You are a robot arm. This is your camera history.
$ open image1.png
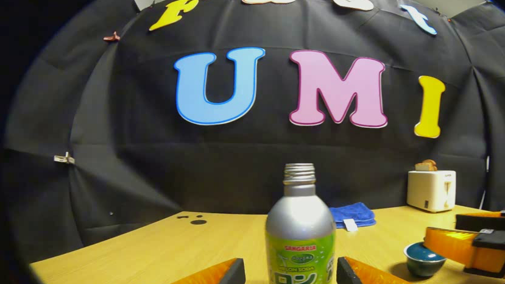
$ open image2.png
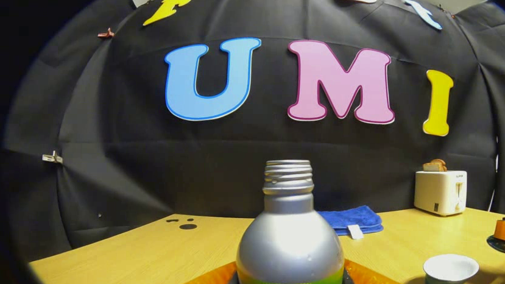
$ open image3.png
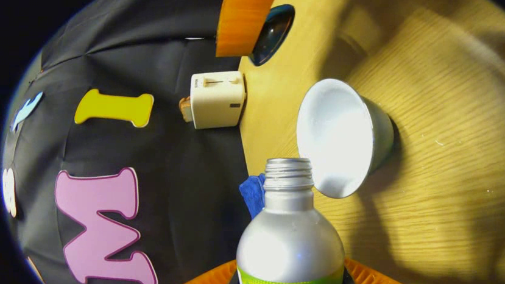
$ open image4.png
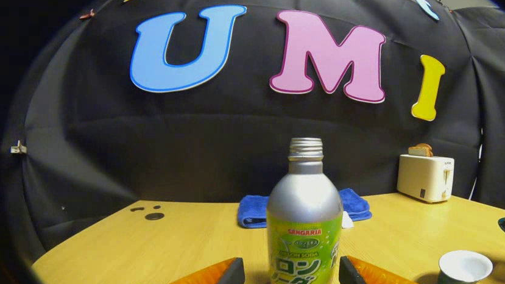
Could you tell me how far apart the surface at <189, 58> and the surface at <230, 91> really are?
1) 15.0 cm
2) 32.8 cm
1)
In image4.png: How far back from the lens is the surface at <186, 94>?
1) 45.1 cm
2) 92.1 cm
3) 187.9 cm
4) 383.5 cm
1)
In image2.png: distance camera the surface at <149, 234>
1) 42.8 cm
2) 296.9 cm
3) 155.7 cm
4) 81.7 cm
1)
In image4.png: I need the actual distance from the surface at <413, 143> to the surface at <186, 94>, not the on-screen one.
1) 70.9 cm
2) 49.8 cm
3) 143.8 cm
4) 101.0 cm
1)
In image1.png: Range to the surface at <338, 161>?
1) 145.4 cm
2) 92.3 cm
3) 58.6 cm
3)
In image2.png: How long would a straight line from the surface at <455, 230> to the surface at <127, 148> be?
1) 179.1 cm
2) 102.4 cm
2)
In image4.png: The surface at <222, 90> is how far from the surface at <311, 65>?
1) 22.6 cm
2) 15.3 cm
1)
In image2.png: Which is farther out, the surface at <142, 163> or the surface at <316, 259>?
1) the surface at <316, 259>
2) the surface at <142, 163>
2)
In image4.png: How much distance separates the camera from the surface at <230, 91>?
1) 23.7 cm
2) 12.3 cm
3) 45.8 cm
3)
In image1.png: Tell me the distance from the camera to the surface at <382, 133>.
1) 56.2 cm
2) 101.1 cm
1)
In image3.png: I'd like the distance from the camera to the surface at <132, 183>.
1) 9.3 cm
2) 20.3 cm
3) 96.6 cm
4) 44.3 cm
4)
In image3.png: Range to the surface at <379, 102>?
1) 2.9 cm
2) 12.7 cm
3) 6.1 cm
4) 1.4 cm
2)
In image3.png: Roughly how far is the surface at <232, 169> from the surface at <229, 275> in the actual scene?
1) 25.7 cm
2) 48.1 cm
2)
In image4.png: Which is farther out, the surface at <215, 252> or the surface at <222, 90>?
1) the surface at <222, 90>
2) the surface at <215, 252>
1)
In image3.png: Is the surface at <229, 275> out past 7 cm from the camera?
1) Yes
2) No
1)
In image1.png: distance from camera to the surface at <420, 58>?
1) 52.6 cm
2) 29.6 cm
1)
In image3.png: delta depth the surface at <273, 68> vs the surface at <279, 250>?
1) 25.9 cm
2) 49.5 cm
1)
